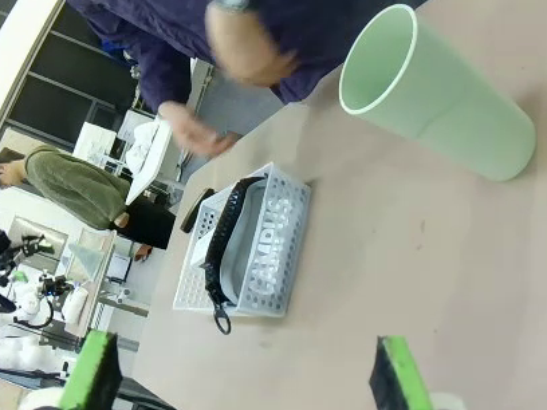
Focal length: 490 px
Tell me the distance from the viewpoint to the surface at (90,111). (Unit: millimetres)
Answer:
About 5833 millimetres.
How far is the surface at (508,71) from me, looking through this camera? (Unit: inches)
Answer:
About 16.5 inches.
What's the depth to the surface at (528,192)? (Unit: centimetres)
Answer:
About 36.1 centimetres.
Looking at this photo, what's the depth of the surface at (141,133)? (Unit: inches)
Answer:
About 95.5 inches.
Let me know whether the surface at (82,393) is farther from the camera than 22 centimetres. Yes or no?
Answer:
No.
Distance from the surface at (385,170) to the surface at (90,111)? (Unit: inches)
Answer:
About 234.0 inches.
